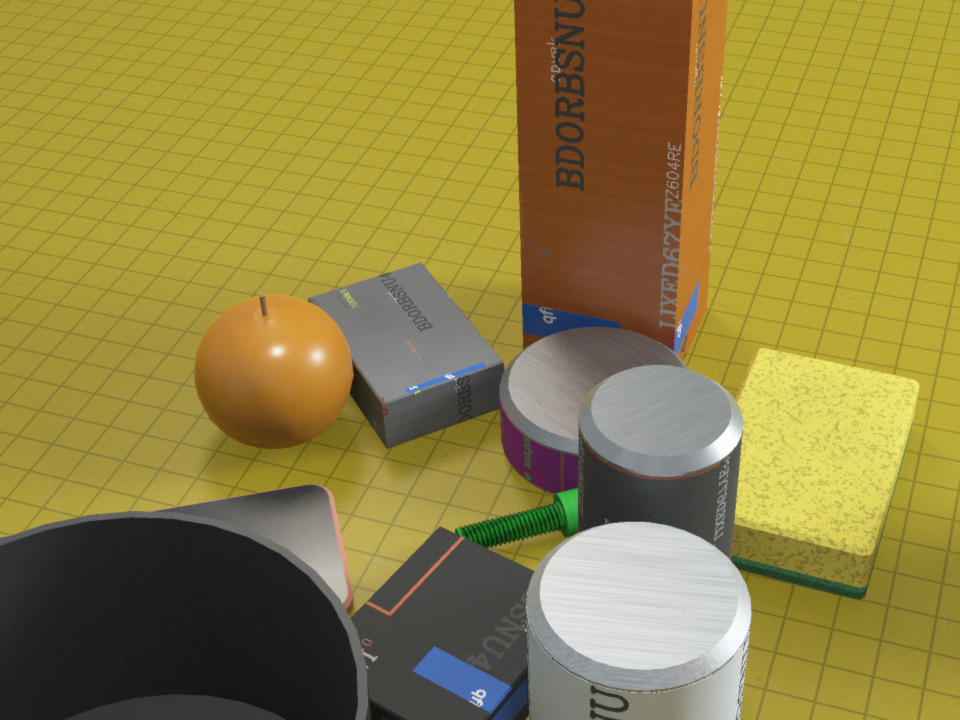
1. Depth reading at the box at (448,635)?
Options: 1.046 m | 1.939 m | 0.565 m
0.565 m
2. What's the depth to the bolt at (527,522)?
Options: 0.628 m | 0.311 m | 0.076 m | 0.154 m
0.628 m
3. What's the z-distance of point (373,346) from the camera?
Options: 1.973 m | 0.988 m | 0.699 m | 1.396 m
0.699 m
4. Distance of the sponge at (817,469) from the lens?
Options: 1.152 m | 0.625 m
0.625 m
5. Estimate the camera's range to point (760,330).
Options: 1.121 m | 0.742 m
0.742 m
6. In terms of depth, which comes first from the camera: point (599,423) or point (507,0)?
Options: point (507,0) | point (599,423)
point (599,423)
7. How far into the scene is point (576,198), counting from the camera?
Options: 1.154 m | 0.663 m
0.663 m
